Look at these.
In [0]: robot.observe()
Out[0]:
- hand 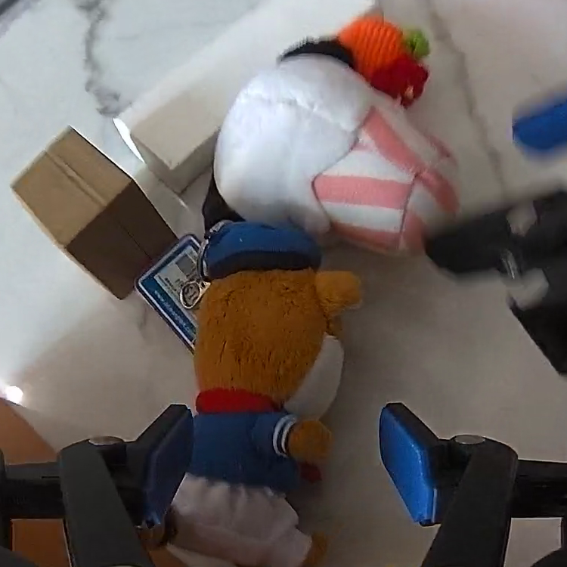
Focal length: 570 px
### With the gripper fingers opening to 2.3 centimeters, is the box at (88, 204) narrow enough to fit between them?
no

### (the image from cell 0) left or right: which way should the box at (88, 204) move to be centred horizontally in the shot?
right

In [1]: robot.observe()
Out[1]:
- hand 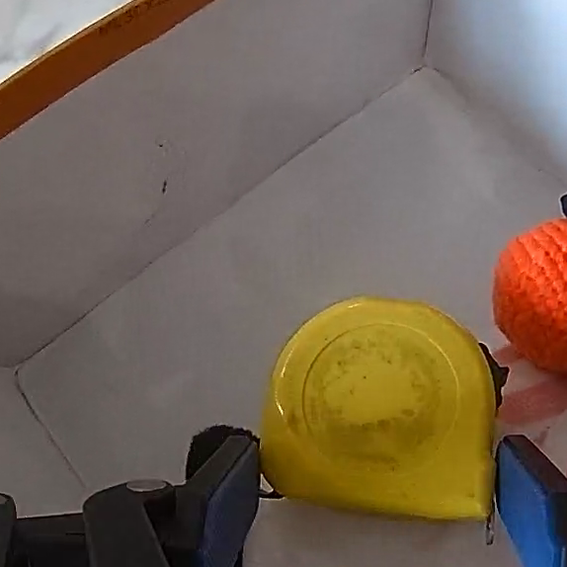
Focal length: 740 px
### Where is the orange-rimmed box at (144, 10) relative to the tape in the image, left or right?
left

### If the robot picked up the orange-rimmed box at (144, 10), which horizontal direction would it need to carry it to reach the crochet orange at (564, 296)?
right

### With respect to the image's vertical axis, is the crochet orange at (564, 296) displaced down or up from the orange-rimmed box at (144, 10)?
down

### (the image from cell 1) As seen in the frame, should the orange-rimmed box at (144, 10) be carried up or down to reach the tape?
down

